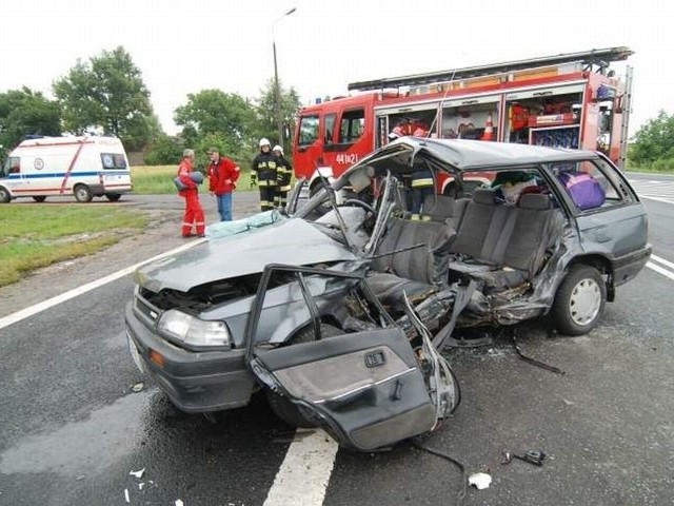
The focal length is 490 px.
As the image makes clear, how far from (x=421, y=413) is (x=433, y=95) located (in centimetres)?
881

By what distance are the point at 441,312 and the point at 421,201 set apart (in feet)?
4.52

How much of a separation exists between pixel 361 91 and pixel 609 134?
5.96 metres

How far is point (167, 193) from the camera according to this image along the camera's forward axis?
23250mm

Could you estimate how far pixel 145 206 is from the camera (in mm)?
16266

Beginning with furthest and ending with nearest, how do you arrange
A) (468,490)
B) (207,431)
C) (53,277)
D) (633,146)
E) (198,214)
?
1. (633,146)
2. (198,214)
3. (53,277)
4. (207,431)
5. (468,490)

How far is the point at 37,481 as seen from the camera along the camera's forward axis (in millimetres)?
2373

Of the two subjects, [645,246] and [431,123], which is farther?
[431,123]

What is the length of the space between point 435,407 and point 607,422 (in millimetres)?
1062

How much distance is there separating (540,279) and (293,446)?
7.42 ft

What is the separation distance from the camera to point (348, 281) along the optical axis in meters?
2.76

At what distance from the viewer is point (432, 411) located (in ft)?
7.92

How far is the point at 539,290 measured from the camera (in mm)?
3684

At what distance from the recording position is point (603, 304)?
4055 mm

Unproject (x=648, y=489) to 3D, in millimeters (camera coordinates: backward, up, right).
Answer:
(-2182, -1056, 1391)

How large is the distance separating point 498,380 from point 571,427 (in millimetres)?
599

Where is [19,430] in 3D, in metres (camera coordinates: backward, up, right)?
(-2.83, -1.03, -1.84)

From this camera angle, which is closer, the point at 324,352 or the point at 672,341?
the point at 324,352

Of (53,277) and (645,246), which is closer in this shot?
(645,246)

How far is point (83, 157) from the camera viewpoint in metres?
17.9

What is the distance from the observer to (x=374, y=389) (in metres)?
2.31

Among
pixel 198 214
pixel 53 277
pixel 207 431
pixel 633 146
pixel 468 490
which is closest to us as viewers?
pixel 468 490

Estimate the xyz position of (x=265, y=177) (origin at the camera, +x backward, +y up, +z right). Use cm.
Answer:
(-968, 149, -141)
